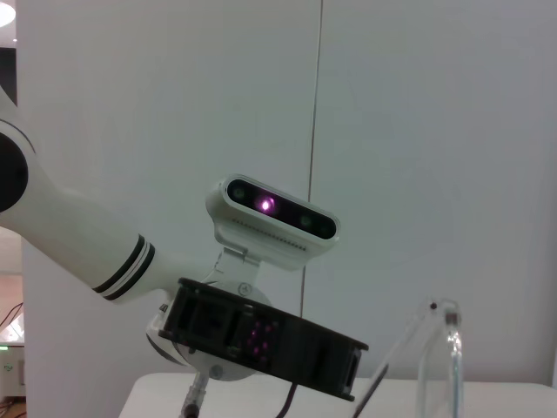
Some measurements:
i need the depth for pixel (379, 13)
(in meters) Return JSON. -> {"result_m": 0.675}
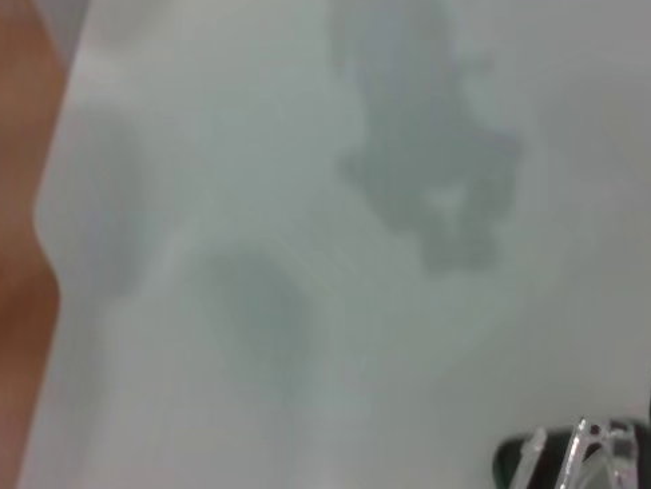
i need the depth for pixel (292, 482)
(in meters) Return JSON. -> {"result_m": 0.336}
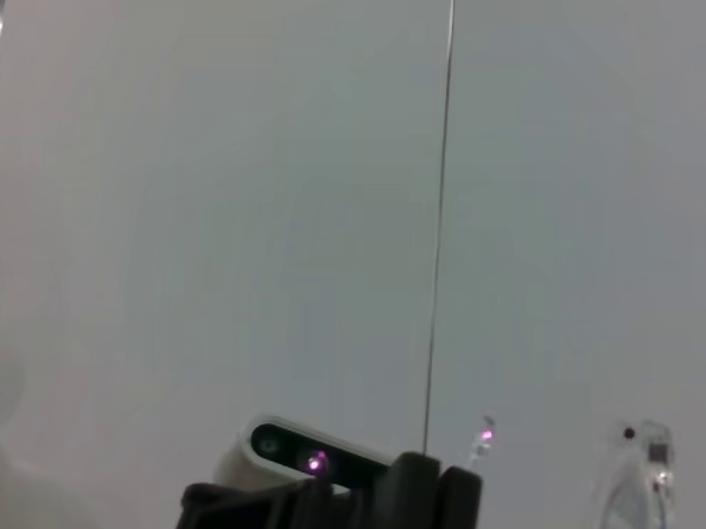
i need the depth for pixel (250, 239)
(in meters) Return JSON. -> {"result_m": 0.727}
